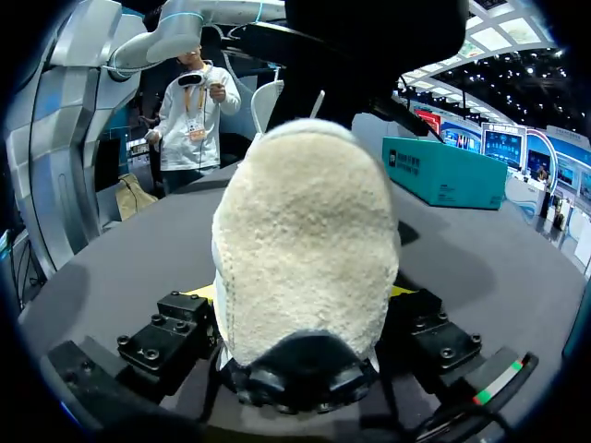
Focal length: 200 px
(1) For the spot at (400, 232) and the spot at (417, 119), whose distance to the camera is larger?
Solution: spot at (400, 232)
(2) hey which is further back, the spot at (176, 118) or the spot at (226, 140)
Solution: spot at (226, 140)
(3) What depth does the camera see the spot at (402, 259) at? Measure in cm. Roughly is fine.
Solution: 19
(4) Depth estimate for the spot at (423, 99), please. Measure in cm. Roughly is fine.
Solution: 460
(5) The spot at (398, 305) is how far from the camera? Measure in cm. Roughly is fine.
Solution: 7
